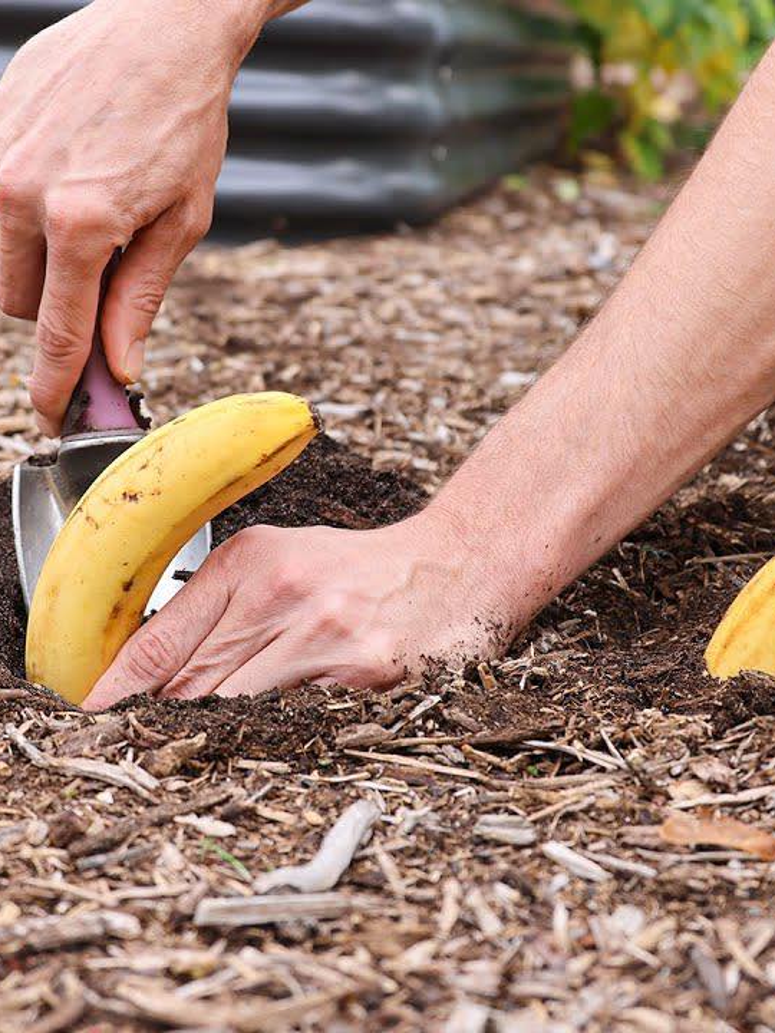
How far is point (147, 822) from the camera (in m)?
1.23
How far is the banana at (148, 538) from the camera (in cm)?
131.0
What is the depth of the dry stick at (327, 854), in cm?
120.7
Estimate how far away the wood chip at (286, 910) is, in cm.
118.5
